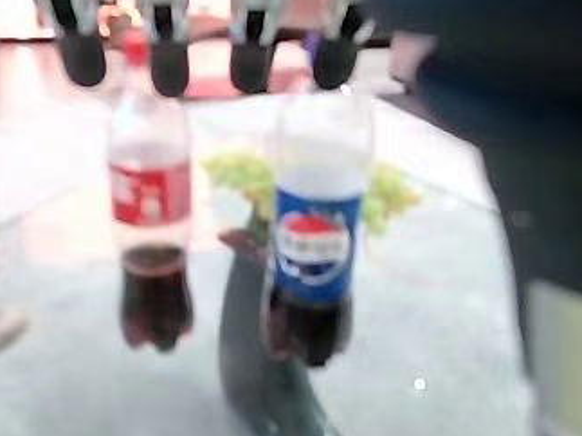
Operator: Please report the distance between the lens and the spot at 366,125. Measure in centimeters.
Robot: 36.1 centimeters.
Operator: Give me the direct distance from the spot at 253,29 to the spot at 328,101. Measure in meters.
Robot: 0.196 meters.
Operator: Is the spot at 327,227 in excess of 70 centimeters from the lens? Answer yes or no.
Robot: No.
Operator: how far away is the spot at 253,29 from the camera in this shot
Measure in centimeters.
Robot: 15.2 centimeters.
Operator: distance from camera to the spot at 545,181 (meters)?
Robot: 0.074 meters.
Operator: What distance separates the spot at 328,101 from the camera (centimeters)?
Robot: 34.5 centimeters.
